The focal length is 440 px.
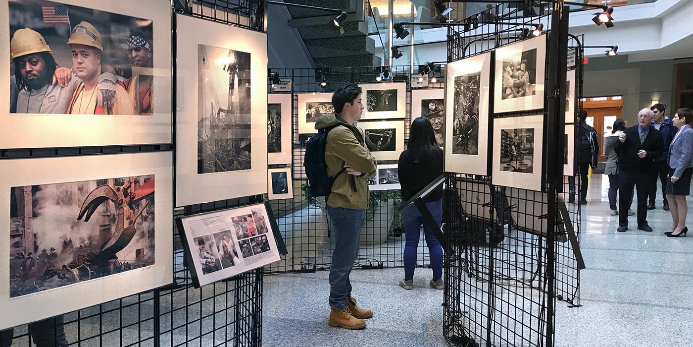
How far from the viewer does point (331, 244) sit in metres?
5.90

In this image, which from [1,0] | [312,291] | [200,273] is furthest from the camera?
[312,291]

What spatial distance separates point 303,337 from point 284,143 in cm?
219

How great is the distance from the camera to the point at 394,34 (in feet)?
25.1

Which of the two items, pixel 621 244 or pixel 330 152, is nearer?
pixel 330 152

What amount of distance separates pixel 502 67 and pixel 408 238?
2.05 m

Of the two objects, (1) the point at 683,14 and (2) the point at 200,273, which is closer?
(2) the point at 200,273

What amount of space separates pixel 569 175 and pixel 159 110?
3.54 meters

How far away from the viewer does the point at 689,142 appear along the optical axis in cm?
582

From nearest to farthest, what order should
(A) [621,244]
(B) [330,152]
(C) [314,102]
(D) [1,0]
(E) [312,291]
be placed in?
(D) [1,0] → (B) [330,152] → (E) [312,291] → (C) [314,102] → (A) [621,244]

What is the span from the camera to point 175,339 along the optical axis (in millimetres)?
2967

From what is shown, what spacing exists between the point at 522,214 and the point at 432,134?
5.69 ft

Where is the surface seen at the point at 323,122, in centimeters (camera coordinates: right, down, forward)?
(-16, -36, 313)

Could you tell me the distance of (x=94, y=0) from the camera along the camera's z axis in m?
1.54

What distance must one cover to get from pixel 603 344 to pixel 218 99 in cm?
286

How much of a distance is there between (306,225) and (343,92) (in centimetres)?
397

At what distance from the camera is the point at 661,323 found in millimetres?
3297

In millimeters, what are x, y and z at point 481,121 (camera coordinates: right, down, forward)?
(798, -306, 2617)

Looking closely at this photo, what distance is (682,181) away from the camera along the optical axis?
5.80m

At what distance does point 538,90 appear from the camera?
2.16 m

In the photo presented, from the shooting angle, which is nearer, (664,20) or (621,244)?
(621,244)

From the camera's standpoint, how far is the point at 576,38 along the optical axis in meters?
3.52

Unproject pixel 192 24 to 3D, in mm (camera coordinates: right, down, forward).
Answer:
(-658, -636, 1888)
